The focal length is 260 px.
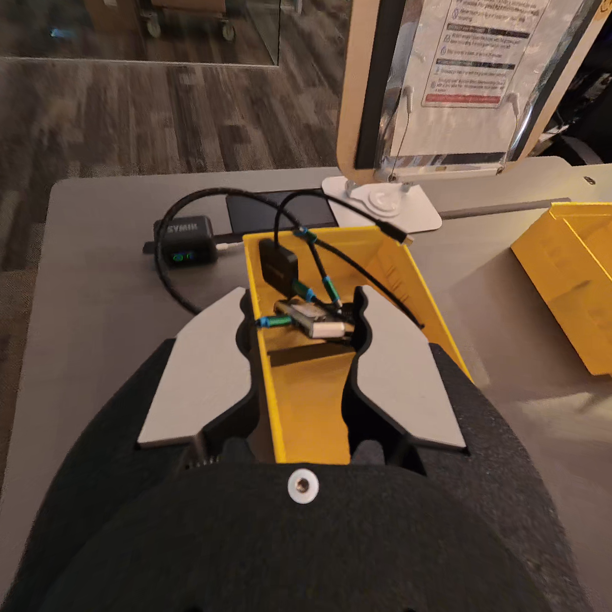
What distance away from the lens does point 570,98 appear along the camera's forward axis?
87.96 inches

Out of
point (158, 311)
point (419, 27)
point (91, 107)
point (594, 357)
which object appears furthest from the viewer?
point (91, 107)

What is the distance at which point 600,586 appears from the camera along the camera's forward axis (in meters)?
0.293

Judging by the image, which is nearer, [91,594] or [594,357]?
[91,594]

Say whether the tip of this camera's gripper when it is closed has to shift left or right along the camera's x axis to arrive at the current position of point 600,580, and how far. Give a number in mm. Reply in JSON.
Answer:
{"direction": "right", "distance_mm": 340}

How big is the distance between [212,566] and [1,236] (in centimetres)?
179.6

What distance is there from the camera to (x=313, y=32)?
2627 mm

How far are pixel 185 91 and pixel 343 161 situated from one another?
2.241 metres

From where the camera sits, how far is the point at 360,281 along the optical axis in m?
0.432

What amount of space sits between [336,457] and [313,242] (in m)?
0.263

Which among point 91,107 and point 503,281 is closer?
point 503,281

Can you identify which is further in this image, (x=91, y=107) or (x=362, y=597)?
(x=91, y=107)

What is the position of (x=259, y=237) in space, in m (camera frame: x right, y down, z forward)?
(-0.057, -0.084, 0.317)

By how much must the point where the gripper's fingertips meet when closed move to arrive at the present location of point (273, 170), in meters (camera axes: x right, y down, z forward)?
(-0.066, -0.266, 0.378)

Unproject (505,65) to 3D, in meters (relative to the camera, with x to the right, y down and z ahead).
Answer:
(0.242, -0.291, 0.311)

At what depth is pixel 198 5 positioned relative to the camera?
6.521 ft

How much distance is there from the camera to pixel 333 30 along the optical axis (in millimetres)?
2721

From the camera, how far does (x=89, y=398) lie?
29.9 cm

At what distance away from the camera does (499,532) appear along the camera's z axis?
1.85 inches

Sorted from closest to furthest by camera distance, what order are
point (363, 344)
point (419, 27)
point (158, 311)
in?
point (363, 344), point (419, 27), point (158, 311)

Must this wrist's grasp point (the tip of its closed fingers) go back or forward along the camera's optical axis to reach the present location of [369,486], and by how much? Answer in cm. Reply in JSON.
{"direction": "back", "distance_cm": 9.4}

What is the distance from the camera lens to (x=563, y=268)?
43.9 centimetres

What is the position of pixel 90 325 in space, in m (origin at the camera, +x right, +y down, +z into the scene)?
(-0.280, 0.026, 0.334)

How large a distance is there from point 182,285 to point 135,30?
10.082 ft

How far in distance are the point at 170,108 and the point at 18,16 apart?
1.647 m

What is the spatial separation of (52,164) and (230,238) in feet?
5.525

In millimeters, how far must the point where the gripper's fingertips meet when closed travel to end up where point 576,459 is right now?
482
